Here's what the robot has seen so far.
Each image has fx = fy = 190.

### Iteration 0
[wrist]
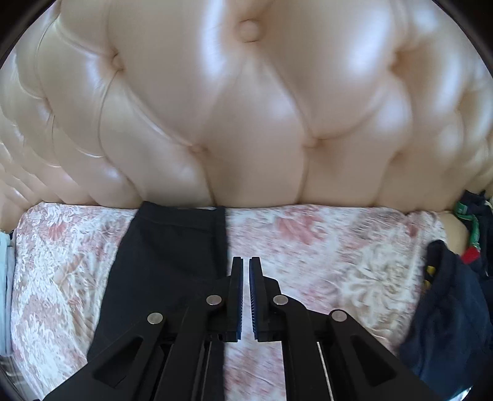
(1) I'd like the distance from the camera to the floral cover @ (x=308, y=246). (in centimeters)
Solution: 21.8 cm.
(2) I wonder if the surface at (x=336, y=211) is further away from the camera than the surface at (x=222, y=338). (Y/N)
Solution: Y.
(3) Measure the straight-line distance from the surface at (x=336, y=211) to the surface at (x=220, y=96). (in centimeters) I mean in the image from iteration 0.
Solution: 21.1 cm.

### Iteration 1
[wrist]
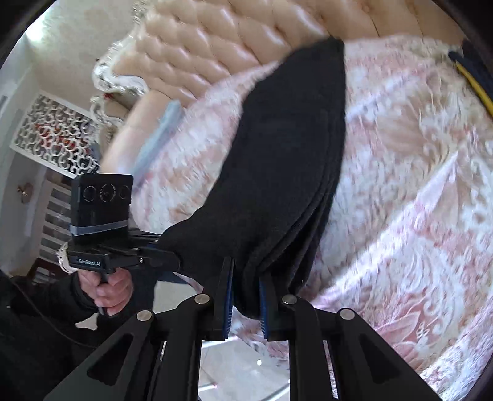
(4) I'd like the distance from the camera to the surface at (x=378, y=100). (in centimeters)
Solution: 14.6 cm.
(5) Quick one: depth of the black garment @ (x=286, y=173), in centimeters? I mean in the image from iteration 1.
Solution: 18.0 cm.
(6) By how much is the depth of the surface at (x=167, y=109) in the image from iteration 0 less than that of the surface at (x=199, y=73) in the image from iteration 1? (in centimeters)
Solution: 44.4 cm.
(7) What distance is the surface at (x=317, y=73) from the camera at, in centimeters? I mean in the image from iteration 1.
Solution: 23.0 cm.
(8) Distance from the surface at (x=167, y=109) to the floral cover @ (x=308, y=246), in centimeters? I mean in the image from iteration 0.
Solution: 21.9 cm.
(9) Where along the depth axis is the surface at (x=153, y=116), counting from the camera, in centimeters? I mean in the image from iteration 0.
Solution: 16.2 cm.
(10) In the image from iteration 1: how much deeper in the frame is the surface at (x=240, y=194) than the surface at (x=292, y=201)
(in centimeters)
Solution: 3.7 cm.
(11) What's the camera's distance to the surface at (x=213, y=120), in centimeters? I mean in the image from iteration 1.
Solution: 42.0 cm.
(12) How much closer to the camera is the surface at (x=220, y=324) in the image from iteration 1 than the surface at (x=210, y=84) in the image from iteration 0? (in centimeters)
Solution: 6.7 cm.
